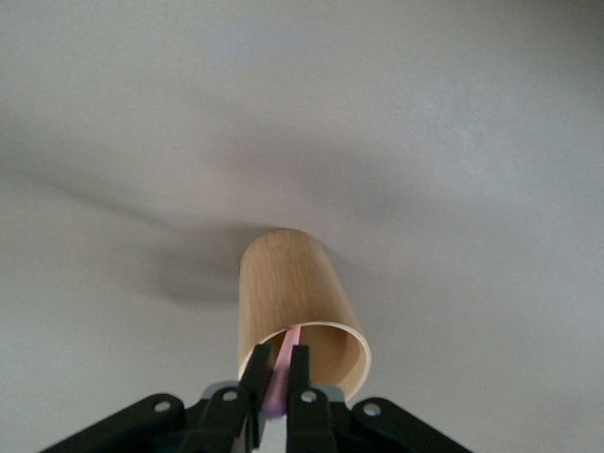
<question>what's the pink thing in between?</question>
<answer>the two black gripper fingers</answer>
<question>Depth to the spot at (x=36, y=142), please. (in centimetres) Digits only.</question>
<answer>27.1</answer>
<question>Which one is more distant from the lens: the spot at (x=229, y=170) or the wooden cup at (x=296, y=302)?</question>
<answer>spot at (x=229, y=170)</answer>
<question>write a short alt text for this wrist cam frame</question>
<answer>A black robot gripper holds a pink stick-like object by a tan wood-grain cup lying on a plain pale surface.</answer>
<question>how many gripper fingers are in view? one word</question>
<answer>Two</answer>
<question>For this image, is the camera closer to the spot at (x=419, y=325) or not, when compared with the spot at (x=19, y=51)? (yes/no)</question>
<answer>no</answer>
